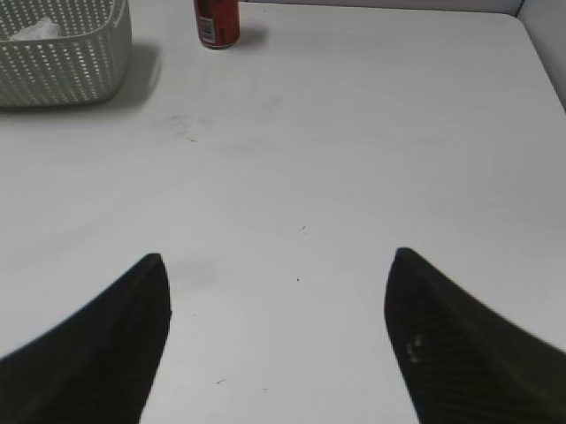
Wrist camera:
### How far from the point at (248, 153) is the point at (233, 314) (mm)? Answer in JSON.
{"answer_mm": 176}

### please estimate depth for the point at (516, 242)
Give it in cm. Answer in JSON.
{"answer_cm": 37.6}

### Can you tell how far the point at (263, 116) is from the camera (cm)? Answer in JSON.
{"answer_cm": 48.3}

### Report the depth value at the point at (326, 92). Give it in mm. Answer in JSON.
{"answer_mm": 509}

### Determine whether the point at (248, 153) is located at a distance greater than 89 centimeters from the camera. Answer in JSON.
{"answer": false}

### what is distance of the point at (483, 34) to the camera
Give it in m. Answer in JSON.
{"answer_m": 0.587}

